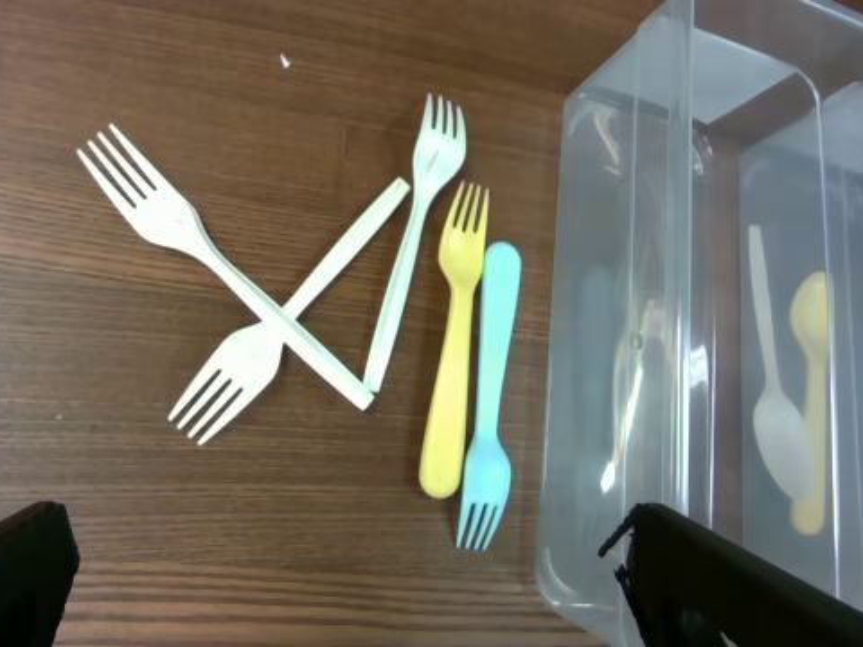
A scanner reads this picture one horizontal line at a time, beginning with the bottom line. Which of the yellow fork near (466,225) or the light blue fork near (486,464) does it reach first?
the light blue fork
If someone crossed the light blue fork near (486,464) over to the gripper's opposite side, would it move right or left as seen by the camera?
left
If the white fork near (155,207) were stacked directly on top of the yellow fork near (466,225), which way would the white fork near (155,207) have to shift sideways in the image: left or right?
right
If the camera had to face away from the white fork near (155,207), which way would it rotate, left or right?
right
